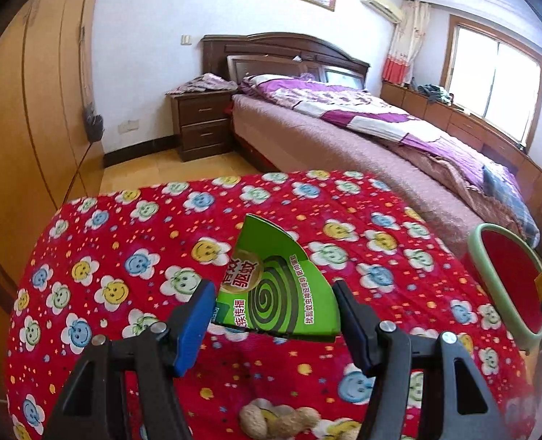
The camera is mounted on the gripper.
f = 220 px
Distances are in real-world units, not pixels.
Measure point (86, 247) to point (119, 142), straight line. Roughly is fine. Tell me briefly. Close to 1742 millimetres.
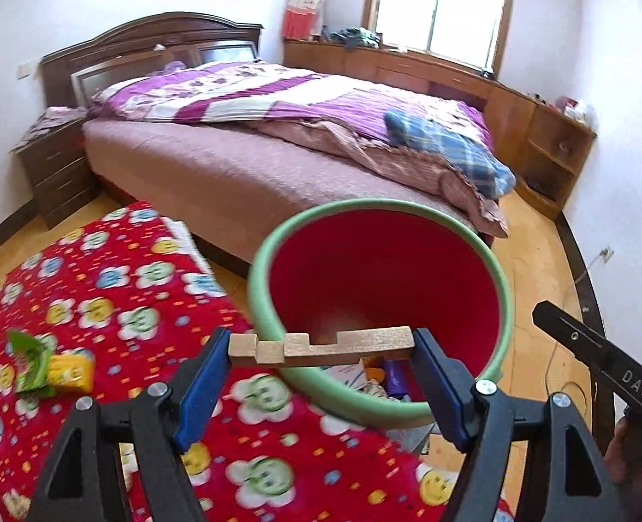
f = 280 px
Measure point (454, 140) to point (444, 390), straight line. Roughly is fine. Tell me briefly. Close to 660 millimetres.
